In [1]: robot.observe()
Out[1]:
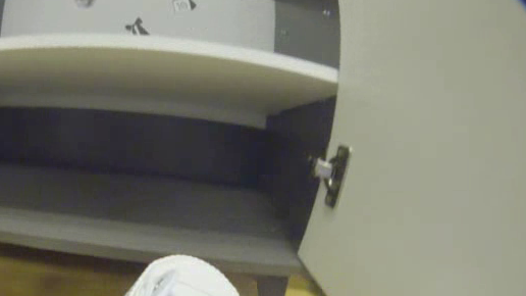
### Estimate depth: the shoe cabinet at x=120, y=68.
12.8 inches.

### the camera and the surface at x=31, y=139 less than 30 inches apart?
Yes.

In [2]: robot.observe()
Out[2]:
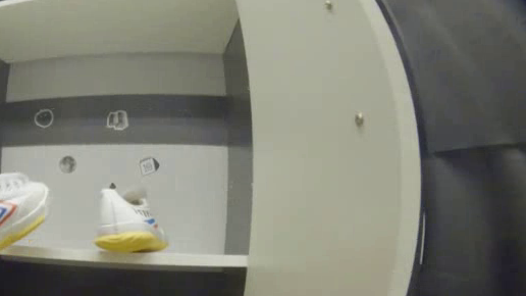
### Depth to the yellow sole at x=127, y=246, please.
12.8 inches.

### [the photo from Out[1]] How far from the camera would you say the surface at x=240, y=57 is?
11.2 inches.

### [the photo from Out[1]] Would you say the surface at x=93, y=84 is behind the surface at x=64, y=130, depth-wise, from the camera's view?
No.

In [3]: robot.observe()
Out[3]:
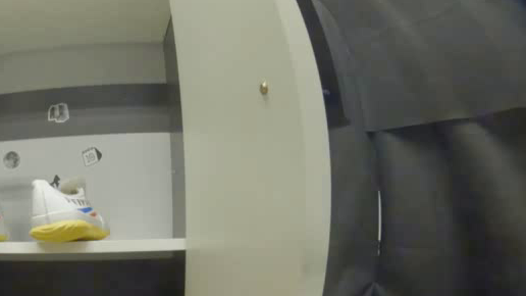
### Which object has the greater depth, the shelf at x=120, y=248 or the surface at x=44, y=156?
The surface at x=44, y=156.

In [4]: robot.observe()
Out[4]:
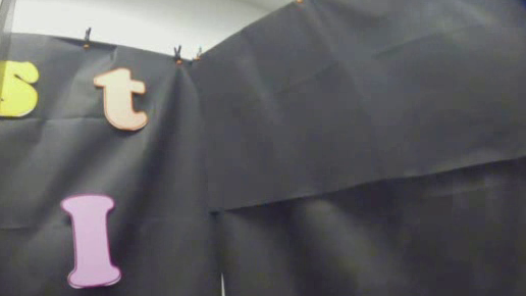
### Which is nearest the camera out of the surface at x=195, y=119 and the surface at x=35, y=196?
The surface at x=35, y=196.

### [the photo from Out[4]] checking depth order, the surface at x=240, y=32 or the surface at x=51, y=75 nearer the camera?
The surface at x=51, y=75.

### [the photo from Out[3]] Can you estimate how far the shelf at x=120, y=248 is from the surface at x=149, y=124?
14.5 inches.

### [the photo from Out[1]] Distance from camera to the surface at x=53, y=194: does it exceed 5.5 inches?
Yes.

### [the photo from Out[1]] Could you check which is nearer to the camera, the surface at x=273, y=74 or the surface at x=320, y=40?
The surface at x=273, y=74.

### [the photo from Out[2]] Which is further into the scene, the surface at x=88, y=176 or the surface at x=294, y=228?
The surface at x=88, y=176.

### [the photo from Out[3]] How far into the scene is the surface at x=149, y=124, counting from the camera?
25.2 inches.

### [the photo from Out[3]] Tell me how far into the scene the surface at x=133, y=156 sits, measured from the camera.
24.2 inches.

